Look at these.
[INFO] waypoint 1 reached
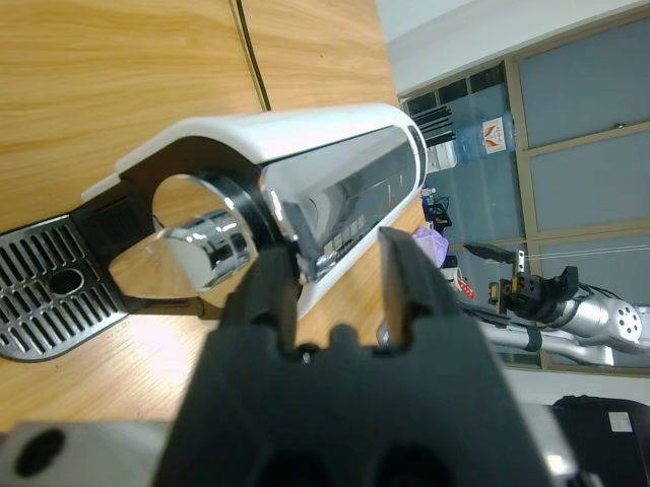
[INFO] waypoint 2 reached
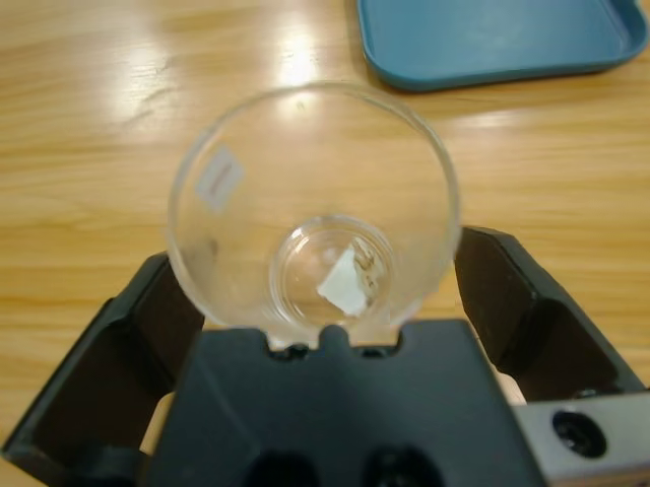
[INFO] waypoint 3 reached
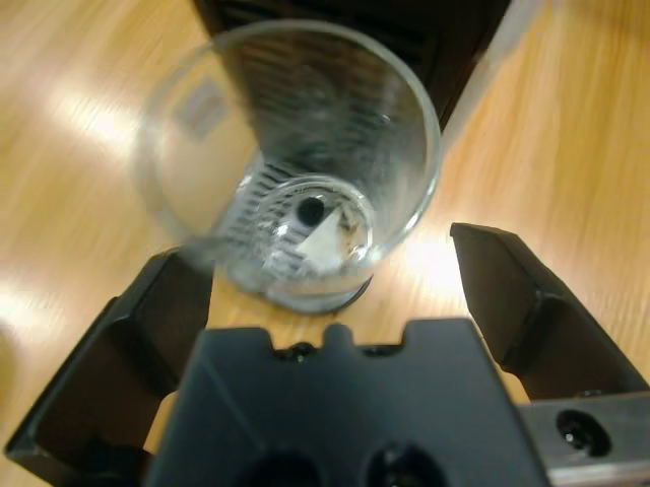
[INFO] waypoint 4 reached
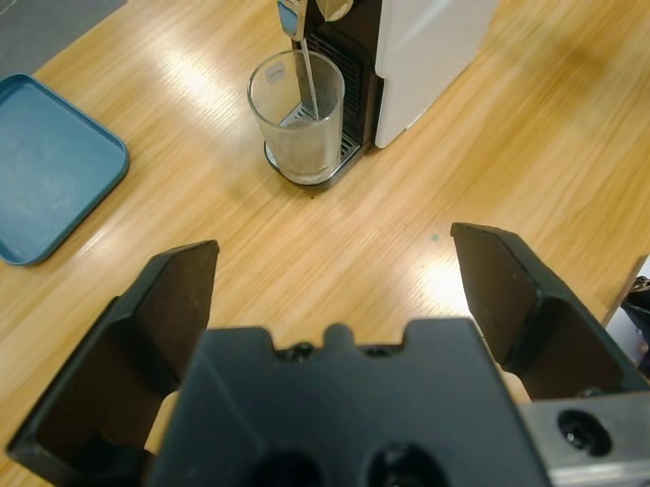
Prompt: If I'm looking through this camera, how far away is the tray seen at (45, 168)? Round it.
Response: 33 centimeters.

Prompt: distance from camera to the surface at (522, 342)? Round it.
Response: 8 centimeters.

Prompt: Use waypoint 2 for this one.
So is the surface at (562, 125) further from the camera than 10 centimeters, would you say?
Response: Yes.

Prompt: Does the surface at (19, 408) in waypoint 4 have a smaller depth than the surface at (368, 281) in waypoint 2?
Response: No.

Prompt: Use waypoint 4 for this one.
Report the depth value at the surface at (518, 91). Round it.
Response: 35 centimeters.

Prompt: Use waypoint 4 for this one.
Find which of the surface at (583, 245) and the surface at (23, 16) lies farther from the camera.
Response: The surface at (23, 16).

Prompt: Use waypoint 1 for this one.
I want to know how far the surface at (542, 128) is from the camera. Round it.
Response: 204 centimeters.

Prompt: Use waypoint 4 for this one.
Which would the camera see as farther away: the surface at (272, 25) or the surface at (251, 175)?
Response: The surface at (272, 25).

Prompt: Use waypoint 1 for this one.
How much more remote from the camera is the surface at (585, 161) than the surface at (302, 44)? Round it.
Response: 151 centimeters.

